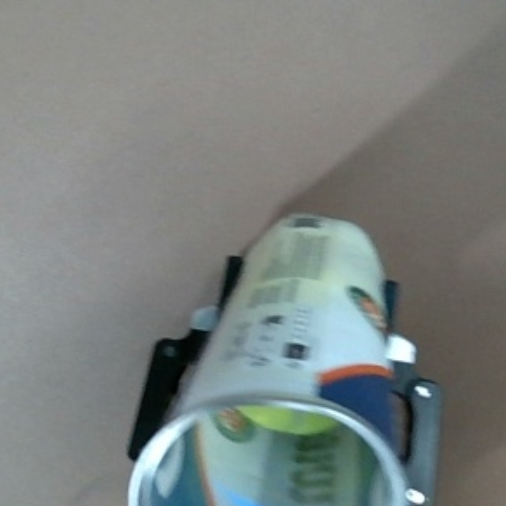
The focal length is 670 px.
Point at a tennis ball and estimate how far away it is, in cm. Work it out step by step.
Location: (293, 427)
Edges: (240, 413), (329, 427)
Size in pixels = sqrt((329 - 240)**2 + (427 - 413)**2) = 90 px
Actual size ~ 3.6 cm
Depth = focal length * actual size / size in pixels = 670 * 3.6 / 90 = 26.8 cm
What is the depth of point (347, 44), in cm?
32.7
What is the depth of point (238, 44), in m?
0.327
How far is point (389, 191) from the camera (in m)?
0.358
